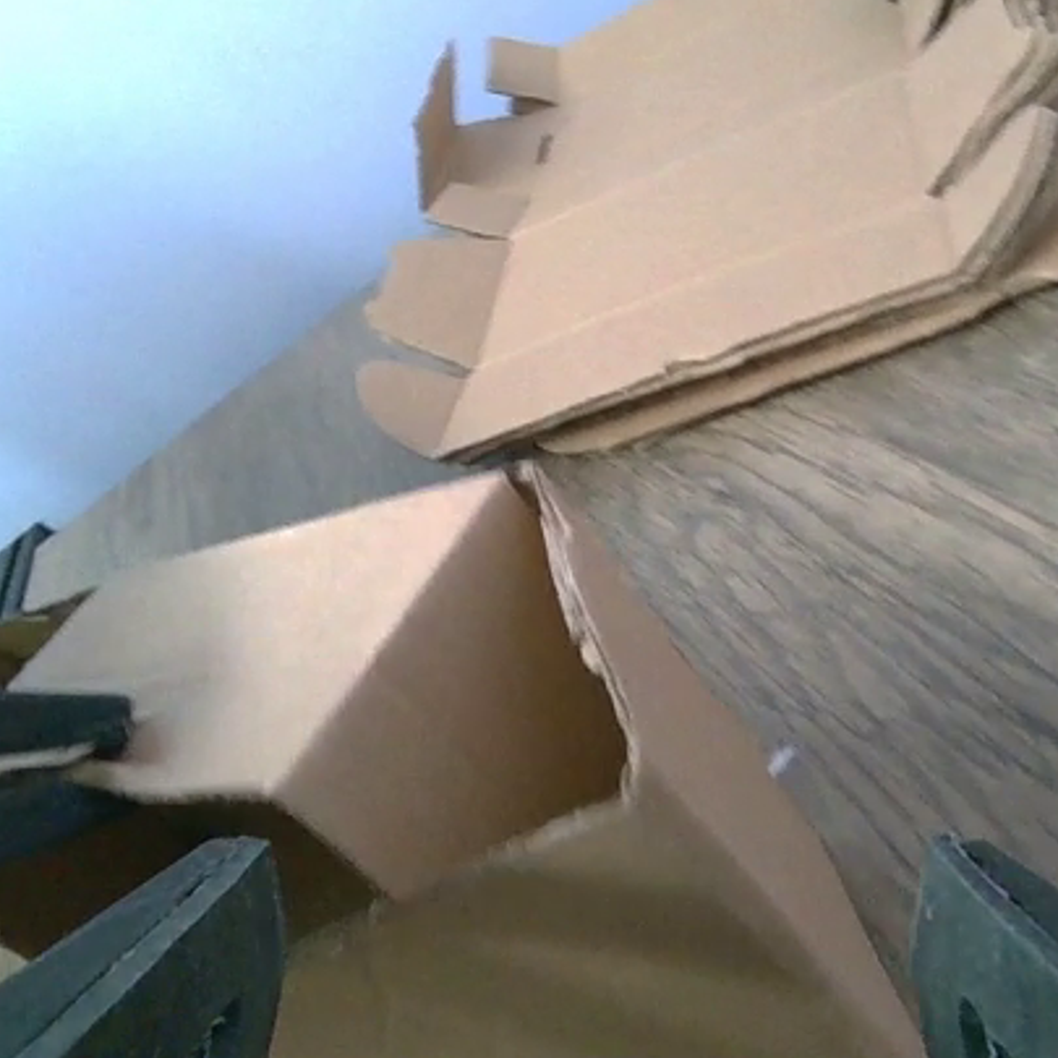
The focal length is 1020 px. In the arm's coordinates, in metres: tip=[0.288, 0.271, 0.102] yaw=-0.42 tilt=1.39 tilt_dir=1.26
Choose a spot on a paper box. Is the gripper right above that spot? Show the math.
Paper box: pixel (612, 957)
Spot straight below the gripper: (597, 900)
Offset right in the image: about -0.010 m
Offset up in the image: about 0.007 m (as if seen from straight overhead; perspective puts the point's pixel below the landing spot)
Image right, in the arm's axes = (cos(yaw), sin(yaw)) = (cos(-0.42), sin(-0.42)) = (0.913, -0.408)
Image up, in the arm's axes = (-sin(yaw), cos(yaw)) = (0.408, 0.913)
Move = offset right * image right + offset up * image up = -0.010 * (0.913, -0.408) + 0.007 * (0.408, 0.913) = (-0.006, 0.010) m
Target = tip + move = (0.288, 0.271) + (-0.006, 0.010) = (0.282, 0.281) m
Distance to move = sqrt((-0.006)^2 + 0.010^2) = 0.012 m
Lined up (within 0.02 m)? 0.012 < 0.02, so yes
